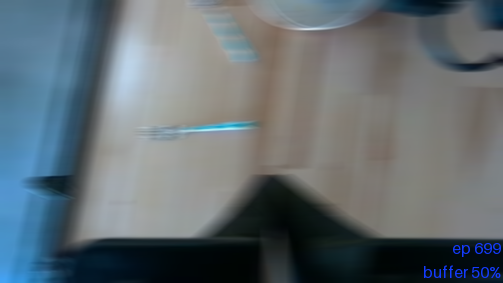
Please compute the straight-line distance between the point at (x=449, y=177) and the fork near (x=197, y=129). About 13.8 inches.
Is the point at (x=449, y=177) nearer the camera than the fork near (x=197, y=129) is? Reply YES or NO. YES.
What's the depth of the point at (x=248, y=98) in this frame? The depth is 15.5 inches.
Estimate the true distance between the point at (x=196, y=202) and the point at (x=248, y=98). Somewhere around 7.2 inches.
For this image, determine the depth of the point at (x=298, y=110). Somewhere near 14.5 inches.
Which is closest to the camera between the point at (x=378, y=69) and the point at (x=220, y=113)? The point at (x=378, y=69) is closest.
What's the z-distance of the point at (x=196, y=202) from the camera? Maybe 15.7 inches.
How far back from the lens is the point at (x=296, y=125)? 14.4 inches from the camera.
